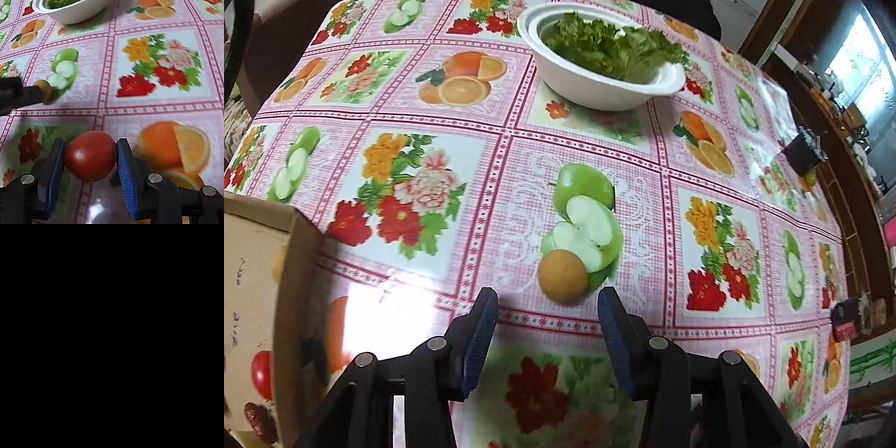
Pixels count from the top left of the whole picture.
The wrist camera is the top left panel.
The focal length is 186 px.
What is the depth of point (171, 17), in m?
0.23
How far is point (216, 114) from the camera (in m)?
0.14
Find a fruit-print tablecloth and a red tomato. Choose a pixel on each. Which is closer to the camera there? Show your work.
Fruit-print tablecloth: pixel (175, 99), depth ≈ 16.1 cm
Red tomato: pixel (90, 155), depth ≈ 10.6 cm
Depths: 10.6 < 16.1
Closer to the camera: red tomato
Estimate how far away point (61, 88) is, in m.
0.22
